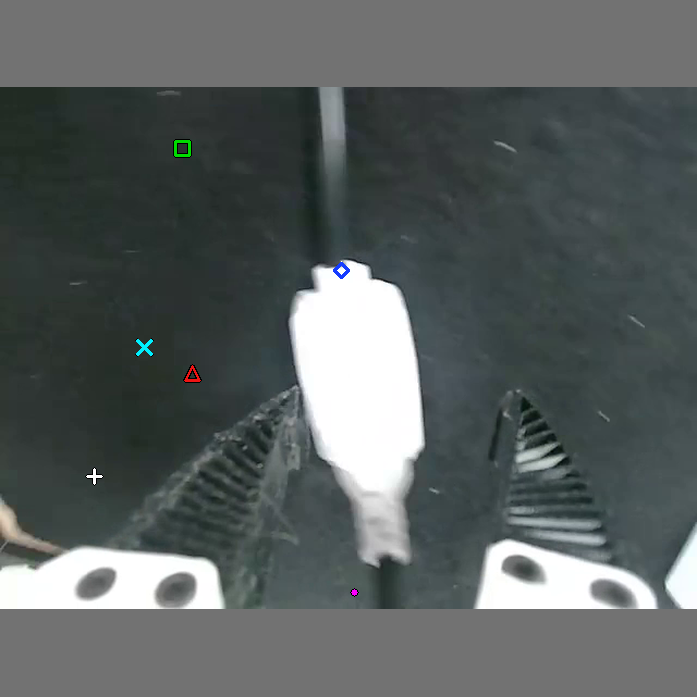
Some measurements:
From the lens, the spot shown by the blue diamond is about 136 mm away.
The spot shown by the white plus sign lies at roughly 170 mm from the camera.
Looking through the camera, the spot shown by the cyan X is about 150 mm away.
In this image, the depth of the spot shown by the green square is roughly 126 mm.
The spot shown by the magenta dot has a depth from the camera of 195 mm.
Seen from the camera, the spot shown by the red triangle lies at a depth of 154 mm.
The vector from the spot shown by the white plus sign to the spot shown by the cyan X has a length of 55 mm.
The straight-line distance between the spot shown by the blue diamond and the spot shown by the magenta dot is 133 mm.
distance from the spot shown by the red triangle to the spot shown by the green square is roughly 65 mm
